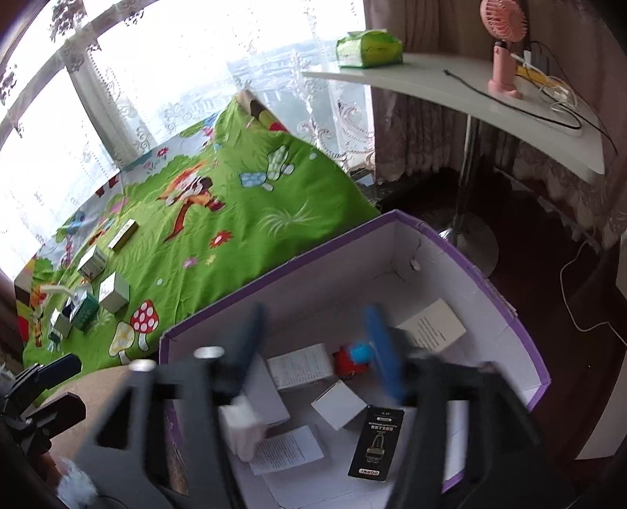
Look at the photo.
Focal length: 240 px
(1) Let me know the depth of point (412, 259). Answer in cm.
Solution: 27.8 cm.
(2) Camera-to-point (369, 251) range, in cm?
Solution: 27.4 cm.
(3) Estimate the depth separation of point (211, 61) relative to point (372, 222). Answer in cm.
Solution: 25.6 cm.
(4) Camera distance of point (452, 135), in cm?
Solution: 92.3 cm.
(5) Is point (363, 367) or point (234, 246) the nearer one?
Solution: Point (363, 367).
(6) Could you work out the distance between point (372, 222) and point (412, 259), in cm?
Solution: 7.9 cm.
